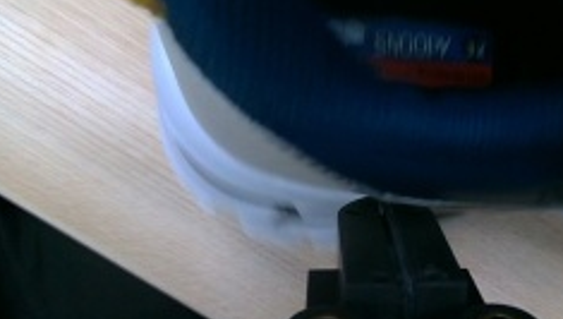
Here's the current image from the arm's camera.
Of the shoe seen at (406, 58) and pixel (176, 154), the one sitting further away is pixel (176, 154).
Between pixel (101, 272) and pixel (437, 75), the greater distance from the camera belongs to pixel (101, 272).
A string stretched from pixel (176, 154) to the shoe seen at (406, 58) would measure 7.4 centimeters.
From the lens, pixel (5, 250) is about 18.1 centimeters away.
In this image, the depth of pixel (176, 214) is roughly 16.9 centimeters.
In this image, the depth of pixel (63, 152) is roughly 17.2 centimeters.
In this image, the depth of pixel (144, 37) is roughly 16.5 centimeters.
